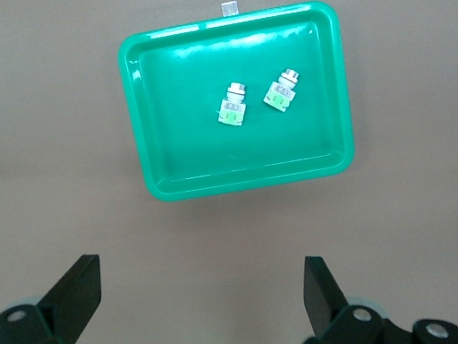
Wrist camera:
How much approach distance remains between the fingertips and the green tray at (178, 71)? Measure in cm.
39.5 centimeters
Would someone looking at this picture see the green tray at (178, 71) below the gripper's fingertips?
no
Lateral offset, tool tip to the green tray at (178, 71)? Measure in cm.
left: 6.5 centimeters
